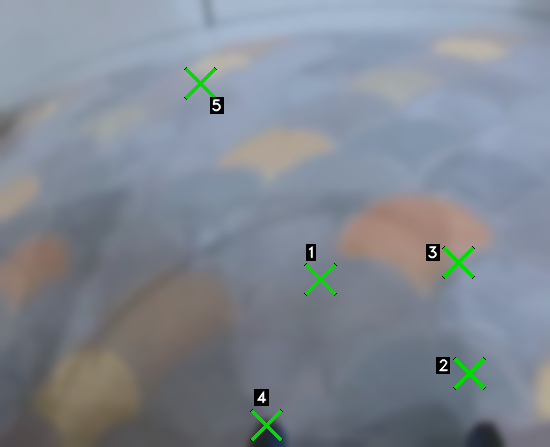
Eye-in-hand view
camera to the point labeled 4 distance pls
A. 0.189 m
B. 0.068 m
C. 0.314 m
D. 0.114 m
D

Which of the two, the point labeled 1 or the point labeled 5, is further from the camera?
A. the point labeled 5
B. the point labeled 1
A

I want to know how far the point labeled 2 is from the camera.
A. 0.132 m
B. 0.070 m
A

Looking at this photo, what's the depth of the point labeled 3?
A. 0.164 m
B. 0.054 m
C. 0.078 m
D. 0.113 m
A

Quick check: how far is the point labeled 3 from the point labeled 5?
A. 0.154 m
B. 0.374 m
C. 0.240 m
C

